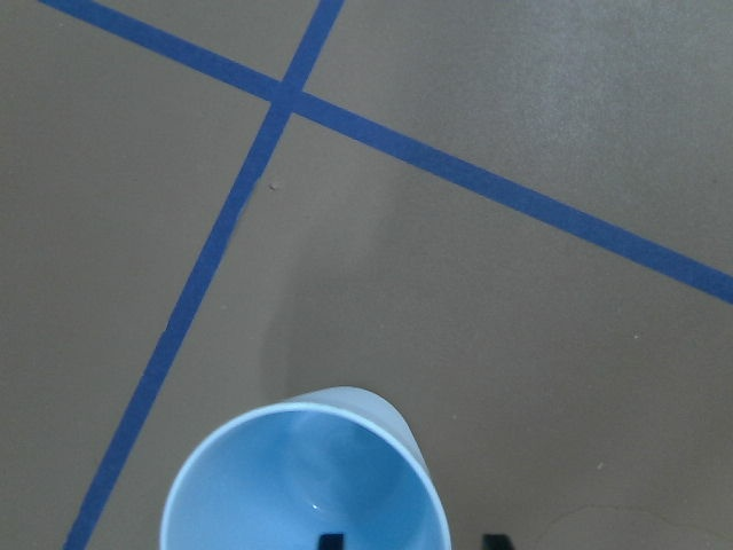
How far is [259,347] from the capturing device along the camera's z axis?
22.6cm

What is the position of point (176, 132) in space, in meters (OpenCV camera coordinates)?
(-0.083, -0.062, 0.232)

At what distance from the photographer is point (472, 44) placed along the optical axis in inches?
8.65

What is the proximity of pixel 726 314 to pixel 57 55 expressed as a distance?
1.004 ft

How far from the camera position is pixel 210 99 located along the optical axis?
0.231 m

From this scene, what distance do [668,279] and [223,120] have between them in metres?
0.195

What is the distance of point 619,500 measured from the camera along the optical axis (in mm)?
209

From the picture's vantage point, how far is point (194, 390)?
0.228 metres

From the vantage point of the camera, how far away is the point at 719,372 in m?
0.206

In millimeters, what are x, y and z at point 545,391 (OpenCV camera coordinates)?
(72, 48, 213)

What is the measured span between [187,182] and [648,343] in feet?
0.666

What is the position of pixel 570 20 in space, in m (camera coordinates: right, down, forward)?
(0.084, -0.104, 0.216)

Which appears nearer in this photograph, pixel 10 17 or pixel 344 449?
pixel 344 449

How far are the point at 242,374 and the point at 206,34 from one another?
0.489 ft

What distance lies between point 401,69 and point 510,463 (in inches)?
6.64

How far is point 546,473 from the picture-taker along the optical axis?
21.2cm

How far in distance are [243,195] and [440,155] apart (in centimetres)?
8.6

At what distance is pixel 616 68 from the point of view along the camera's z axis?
0.213m

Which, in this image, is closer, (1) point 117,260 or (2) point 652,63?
(2) point 652,63

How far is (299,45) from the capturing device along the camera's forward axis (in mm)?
228
